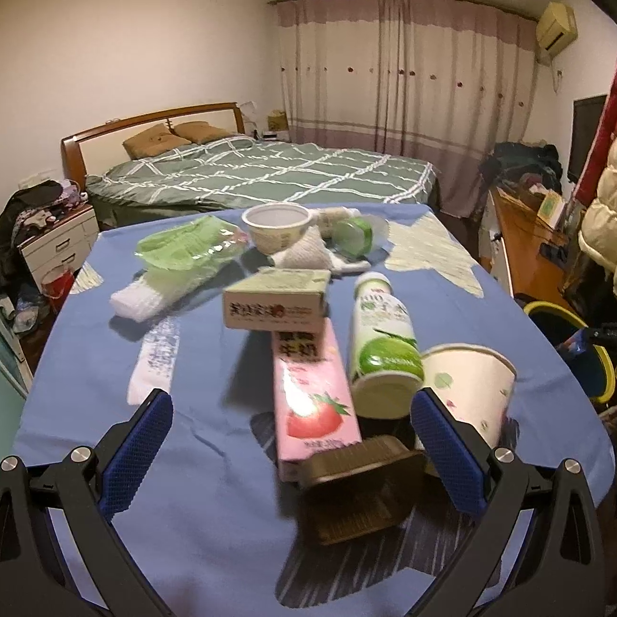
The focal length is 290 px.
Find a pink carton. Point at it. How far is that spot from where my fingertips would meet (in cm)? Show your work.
Where the fingertips would meet: at (286, 389), depth ≈ 13.1 cm
Pink carton: at (314, 416), depth ≈ 17.0 cm
Ahead = object depth - fingertip depth = 17.0 - 13.1 = 3.9 cm
Right of the fingertips ≈ 1.7 cm
Down from the fingertips ≈ 2.8 cm
Total distance = √(ahead² + right² + down²) = √(3.9² + 1.7² + 2.8²) = 5.1 cm
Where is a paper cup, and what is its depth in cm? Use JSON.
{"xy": [280, 215], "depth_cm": 41.9}
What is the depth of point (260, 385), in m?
0.24
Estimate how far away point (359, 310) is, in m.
0.24
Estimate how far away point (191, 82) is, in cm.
206.6
